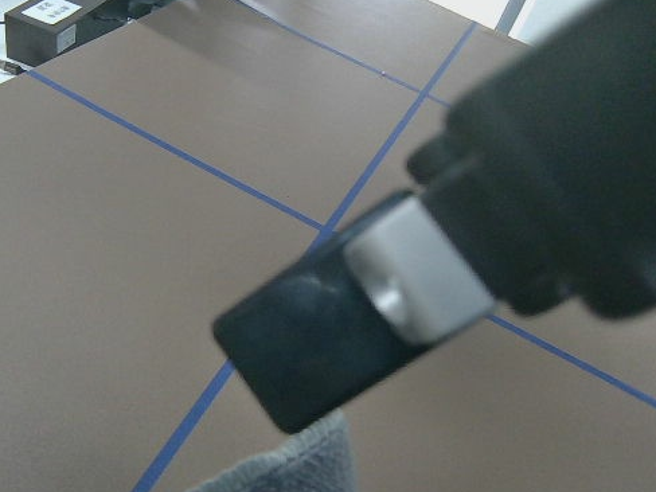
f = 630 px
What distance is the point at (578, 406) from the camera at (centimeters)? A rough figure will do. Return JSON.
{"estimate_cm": 60}

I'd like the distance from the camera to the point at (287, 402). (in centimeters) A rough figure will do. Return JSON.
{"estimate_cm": 9}

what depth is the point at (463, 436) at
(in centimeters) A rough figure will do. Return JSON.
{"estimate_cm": 53}

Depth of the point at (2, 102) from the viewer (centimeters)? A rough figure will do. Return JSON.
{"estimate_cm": 66}

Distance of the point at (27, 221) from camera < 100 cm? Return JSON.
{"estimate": true}

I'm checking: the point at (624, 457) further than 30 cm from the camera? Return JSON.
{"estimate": true}

